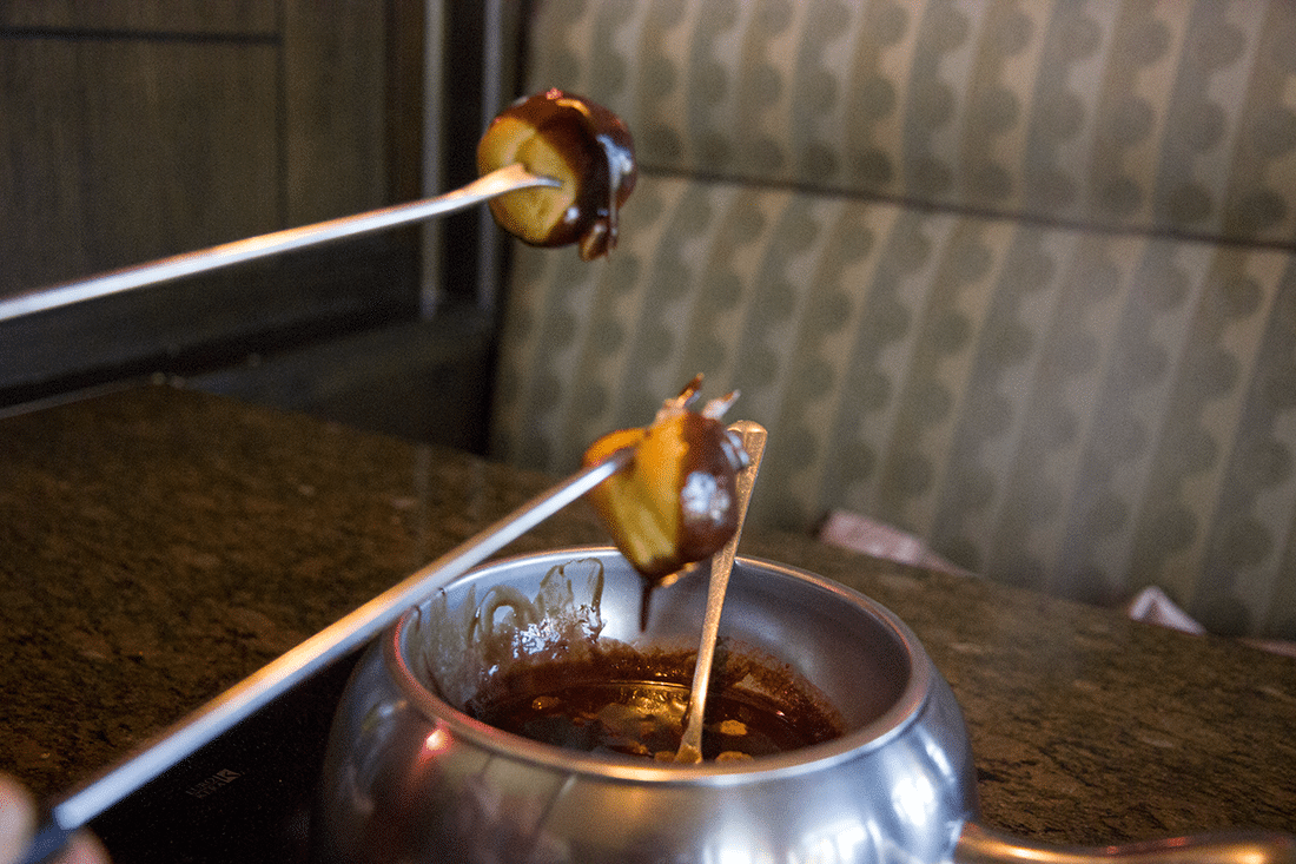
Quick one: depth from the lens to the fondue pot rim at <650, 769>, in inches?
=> Approx. 18.4 inches
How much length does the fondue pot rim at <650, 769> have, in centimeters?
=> Approx. 14.5 centimeters
